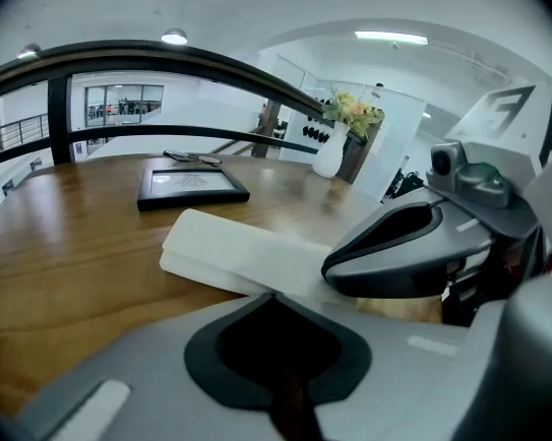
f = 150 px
Query: Need depth of point (329,182) from the camera.
Result: 0.51 meters from the camera.
Query: which of point (371,163) and point (291,198) does the camera see from farther away
Result: Point (371,163), it's more distant.
Query: Roughly how far is point (302,127) from point (329,182) in the actual scene?
Result: About 3.73 meters.
Query: From the camera, how far is point (192,266)?
Result: About 0.10 meters from the camera.
Query: Find the distance between point (212,143) and the camera.
Result: The depth is 1.78 meters.
Query: Report the depth value at point (302,127).
Result: Somewhere near 3.48 meters.
